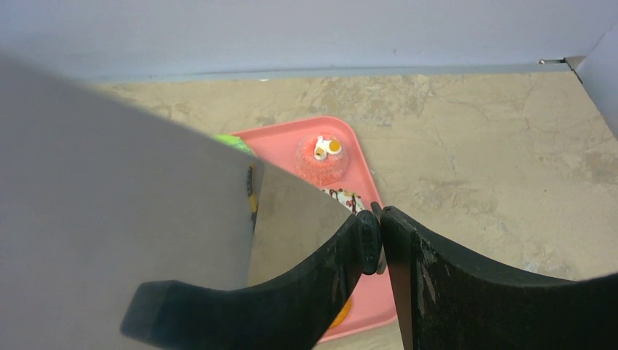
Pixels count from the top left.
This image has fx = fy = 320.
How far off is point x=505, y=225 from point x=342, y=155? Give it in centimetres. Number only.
17.3
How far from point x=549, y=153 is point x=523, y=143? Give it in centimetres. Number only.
2.8
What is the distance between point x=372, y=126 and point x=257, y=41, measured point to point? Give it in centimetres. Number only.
18.3
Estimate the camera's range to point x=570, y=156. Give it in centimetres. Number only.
34.6
